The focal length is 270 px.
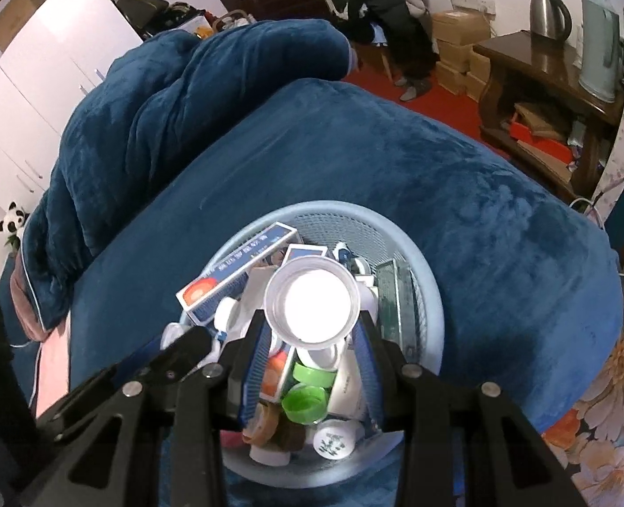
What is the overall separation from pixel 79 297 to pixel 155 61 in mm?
770

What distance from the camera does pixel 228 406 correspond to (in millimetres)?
68

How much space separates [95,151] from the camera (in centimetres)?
52.7

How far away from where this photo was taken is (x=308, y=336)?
111mm

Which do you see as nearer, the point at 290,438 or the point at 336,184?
the point at 290,438

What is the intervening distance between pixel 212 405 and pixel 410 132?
0.437 m

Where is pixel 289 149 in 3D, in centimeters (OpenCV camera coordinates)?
(-4.5, -20.7, 51.4)

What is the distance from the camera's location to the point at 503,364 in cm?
17.9

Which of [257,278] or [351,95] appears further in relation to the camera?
[351,95]

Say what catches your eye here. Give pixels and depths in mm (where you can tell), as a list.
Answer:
- kettle (549, 12)
- light blue mesh basket (426, 291)
- rumpled blue duvet (170, 105): 580 mm
- clear round lid (312, 302)
- wooden table (533, 61)

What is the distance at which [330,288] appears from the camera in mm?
117

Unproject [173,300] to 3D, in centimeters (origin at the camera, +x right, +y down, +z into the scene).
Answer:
(-24.6, 8.4, 43.2)

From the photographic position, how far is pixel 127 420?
50mm

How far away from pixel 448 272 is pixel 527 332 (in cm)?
10.3

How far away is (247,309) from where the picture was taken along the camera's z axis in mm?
220

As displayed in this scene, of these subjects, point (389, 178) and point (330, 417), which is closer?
point (330, 417)

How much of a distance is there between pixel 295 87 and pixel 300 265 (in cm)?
71.2

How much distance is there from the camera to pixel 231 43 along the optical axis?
56.6cm
